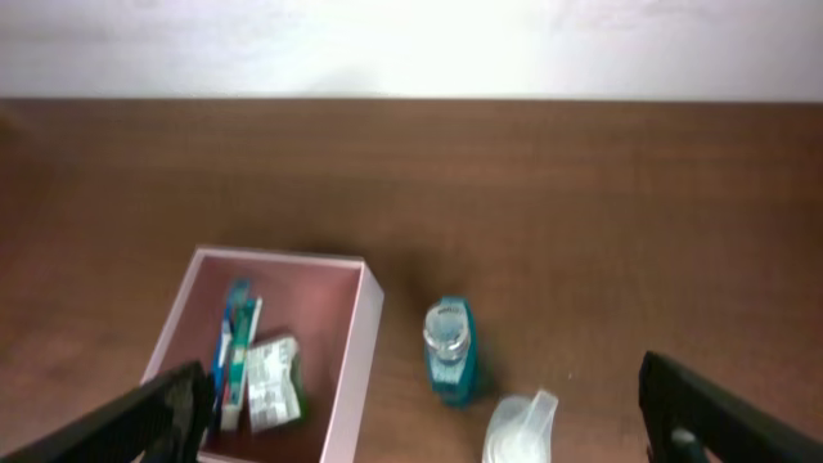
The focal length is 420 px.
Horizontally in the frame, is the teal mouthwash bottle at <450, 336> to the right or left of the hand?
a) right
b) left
a) right

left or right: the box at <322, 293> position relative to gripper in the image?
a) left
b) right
a) left

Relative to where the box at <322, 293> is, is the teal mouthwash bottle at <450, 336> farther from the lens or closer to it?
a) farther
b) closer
b) closer

